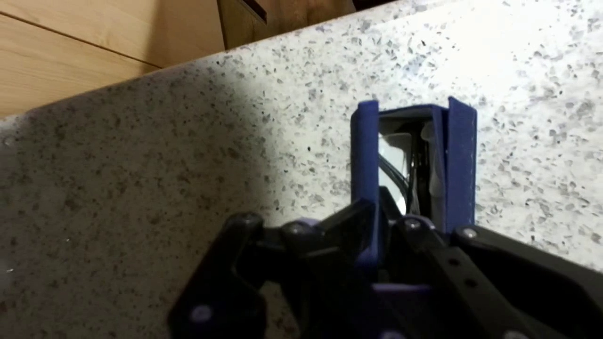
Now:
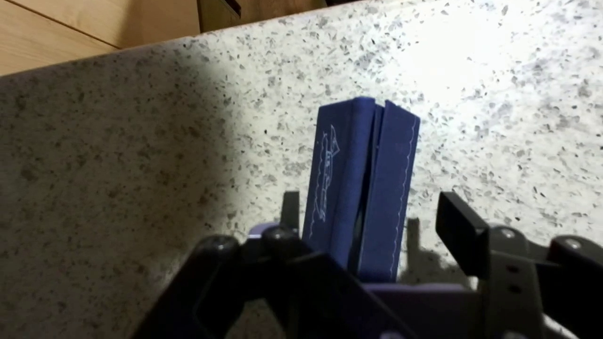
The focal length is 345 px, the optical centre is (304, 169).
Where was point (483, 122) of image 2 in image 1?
[559, 125]
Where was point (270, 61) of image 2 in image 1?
[309, 73]
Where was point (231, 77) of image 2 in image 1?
[269, 93]
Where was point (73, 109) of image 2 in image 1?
[111, 136]
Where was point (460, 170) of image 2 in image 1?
[535, 182]
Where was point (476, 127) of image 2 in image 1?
[552, 131]
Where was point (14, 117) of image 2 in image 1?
[54, 147]
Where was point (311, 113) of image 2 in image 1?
hidden
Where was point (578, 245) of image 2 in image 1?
on the gripper
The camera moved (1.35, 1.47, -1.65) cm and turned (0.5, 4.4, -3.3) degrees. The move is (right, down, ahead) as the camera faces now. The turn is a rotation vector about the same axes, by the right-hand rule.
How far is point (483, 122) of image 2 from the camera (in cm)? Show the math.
In image 1: (559, 125)
Lens distortion: small
With the camera's turn undone = (559, 125) rotated by (-0.5, -4.4, 3.3) degrees = (522, 143)
Parallax in x = 522 - 483 = 39 px
Pixels from centre = 522 - 304 = 218 px
Depth = (focal length * move right - pixels from centre * move ahead) / parallax = (345 * 1.35 - 218 * (-1.65)) / 39 = (465.75 - (-359.7)) / 39 = 825.45 / 39 = 21.2 cm
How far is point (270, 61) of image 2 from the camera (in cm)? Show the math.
In image 1: (309, 73)
Lens distortion: small
With the camera's turn undone = (309, 73) rotated by (-0.5, -4.4, 3.3) degrees = (288, 76)
Parallax in x = 288 - 270 = 18 px
Pixels from centre = 288 - 304 = -16 px
Depth = (focal length * move right - pixels from centre * move ahead) / parallax = (345 * 1.35 - (-16) * (-1.65)) / 18 = (465.75 - 26.4) / 18 = 439.35 / 18 = 24.4 cm
